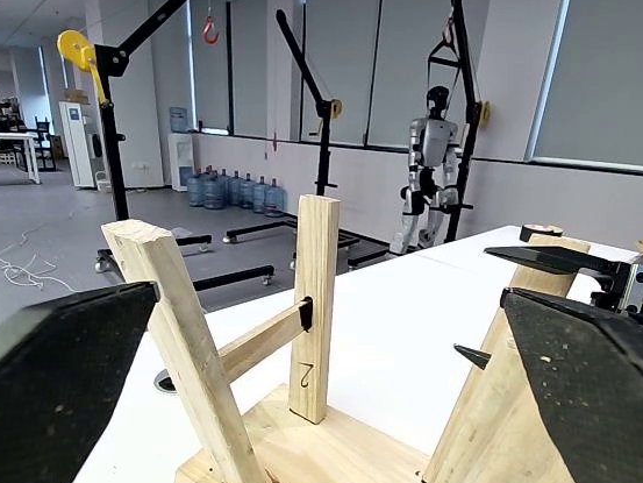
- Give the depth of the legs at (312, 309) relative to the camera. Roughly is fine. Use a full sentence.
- From the lens, the legs at (312, 309) is about 0.31 meters away.
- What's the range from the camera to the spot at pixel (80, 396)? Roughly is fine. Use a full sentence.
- From the lens, the spot at pixel (80, 396) is about 0.07 meters away.
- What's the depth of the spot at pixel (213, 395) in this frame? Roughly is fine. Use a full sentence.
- The spot at pixel (213, 395) sits 0.21 meters from the camera.
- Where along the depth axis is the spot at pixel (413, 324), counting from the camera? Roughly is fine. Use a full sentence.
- Seen from the camera, the spot at pixel (413, 324) lies at a depth of 0.56 meters.
